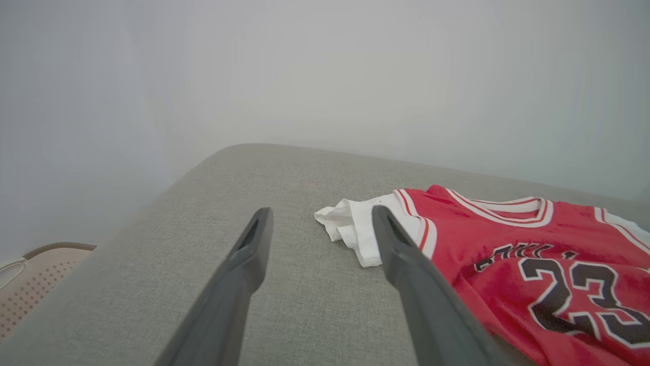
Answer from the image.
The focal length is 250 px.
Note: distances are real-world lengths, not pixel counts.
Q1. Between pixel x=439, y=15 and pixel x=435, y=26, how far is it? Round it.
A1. 2 cm

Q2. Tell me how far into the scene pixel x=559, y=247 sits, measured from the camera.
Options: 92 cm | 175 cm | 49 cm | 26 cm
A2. 26 cm

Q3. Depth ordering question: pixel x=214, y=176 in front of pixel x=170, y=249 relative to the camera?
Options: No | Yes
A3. No

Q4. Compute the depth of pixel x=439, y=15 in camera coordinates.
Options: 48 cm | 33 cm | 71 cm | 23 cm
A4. 48 cm

